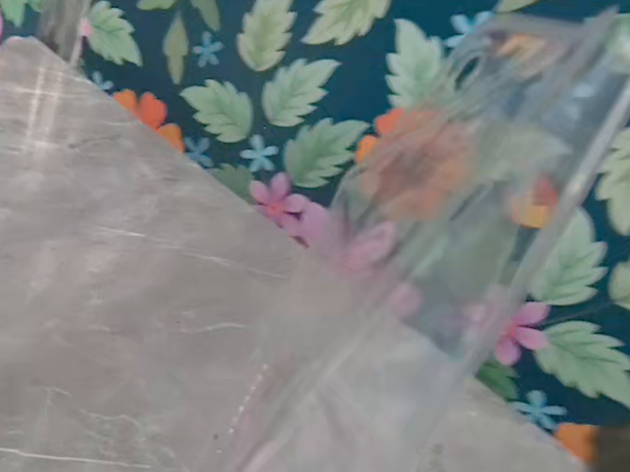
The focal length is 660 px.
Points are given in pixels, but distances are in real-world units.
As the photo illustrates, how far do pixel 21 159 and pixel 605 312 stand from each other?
0.46m

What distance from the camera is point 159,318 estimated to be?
1.518ft

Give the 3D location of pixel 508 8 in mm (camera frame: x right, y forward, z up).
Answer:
(115, 574, 139)

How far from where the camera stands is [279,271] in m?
0.57

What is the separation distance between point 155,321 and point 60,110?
0.805 ft

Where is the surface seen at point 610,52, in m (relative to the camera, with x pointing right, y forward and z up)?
(0.032, 0.104, 0.019)

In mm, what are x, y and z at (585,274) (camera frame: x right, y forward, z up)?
(184, 609, -34)

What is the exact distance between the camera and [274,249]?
585mm

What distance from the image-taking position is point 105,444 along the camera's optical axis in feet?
1.20

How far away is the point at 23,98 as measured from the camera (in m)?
0.58

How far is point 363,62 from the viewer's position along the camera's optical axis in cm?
61.9

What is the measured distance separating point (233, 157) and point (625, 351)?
0.34 meters

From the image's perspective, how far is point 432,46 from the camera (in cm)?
59.9

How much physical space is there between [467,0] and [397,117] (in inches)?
3.33

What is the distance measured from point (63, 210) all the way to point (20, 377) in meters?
0.17

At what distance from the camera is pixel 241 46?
0.65 metres

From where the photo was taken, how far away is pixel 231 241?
22.30 inches
